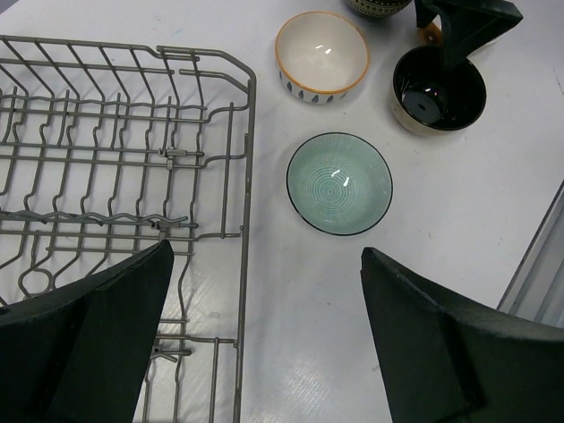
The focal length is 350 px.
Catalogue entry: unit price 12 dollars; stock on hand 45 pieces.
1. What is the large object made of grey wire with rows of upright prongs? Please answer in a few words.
A dish rack
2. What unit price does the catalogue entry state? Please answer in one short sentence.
The stated unit price is 12 dollars.
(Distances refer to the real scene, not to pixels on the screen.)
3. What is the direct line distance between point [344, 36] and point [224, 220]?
0.273 m
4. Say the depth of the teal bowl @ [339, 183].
0.406 m
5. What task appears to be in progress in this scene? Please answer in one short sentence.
Bowls appear to be being moved to or from a dish rack.
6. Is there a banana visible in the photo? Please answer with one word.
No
